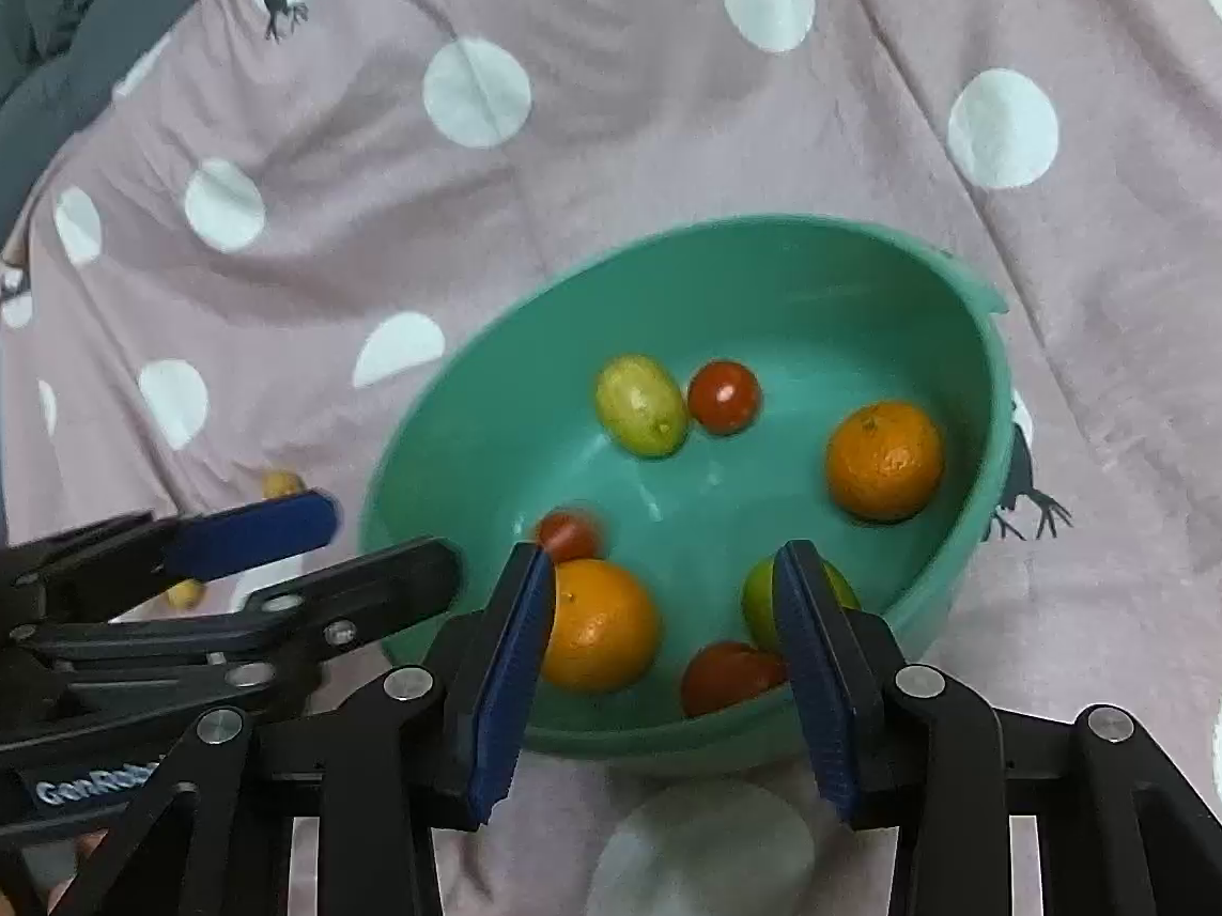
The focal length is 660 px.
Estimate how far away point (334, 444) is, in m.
0.372
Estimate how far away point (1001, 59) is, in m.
0.295
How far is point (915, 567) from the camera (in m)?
0.198
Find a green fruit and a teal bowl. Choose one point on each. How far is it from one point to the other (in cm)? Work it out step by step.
Green fruit: pixel (639, 405), depth ≈ 26.9 cm
Teal bowl: pixel (841, 314), depth ≈ 24.5 cm
Offset across the image ≈ 8.5 cm
Depth offset = 26.9 − 24.5 = 2.4 cm
Distance = √(offset across the image² + depth offset²) = √(8.5² + 2.4²) = 8.8 cm
